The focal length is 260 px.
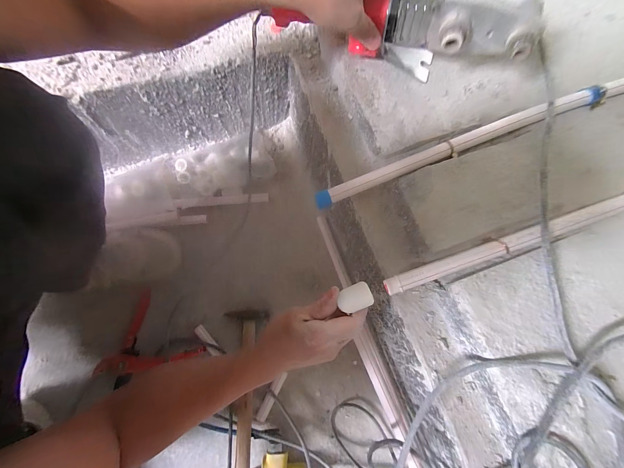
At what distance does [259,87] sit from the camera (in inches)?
20.75

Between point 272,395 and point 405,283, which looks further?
point 272,395

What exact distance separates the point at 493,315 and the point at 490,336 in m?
0.025

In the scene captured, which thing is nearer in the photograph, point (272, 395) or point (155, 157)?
point (272, 395)

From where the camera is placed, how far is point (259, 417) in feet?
1.680

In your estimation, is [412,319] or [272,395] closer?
[412,319]

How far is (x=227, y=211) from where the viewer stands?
61.9 cm

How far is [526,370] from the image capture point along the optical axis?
289 millimetres

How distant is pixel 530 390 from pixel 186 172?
679 millimetres

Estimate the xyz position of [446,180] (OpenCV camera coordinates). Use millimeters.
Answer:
(180, -71, 354)

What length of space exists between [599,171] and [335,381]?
558mm

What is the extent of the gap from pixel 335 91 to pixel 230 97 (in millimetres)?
217

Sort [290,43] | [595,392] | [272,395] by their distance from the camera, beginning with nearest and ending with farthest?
[595,392] → [290,43] → [272,395]

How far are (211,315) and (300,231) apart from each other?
269mm

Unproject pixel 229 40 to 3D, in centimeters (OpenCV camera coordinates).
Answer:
(-14.7, -34.4, 47.1)

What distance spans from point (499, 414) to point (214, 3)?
55.0 cm

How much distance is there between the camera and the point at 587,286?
323 mm

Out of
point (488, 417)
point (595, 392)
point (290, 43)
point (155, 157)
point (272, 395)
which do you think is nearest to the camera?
point (595, 392)

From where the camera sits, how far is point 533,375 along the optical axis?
0.288m

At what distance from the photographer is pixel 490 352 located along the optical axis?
0.982ft

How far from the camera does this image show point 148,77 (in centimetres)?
44.1

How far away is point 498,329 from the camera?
307mm

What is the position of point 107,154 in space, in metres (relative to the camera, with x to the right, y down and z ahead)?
(-0.428, -0.166, 0.555)
